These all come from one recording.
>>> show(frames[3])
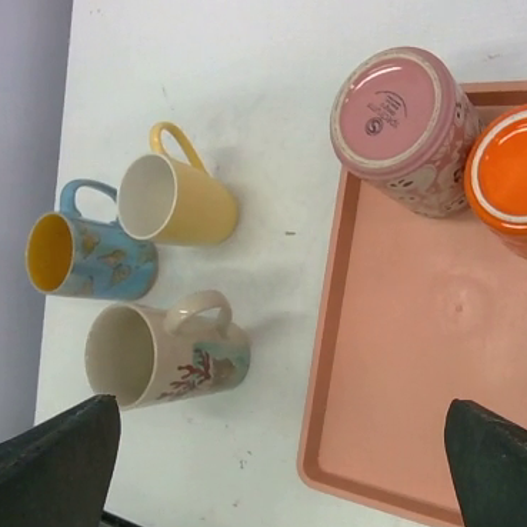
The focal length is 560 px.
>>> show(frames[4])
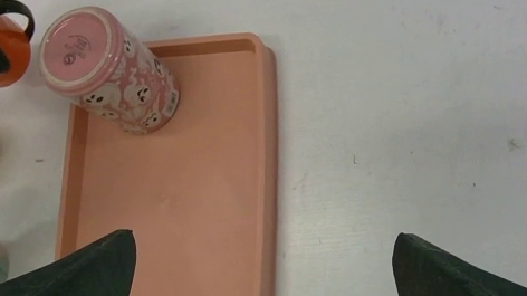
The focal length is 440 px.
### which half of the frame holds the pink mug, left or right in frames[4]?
Left.

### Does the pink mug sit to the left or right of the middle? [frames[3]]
Right.

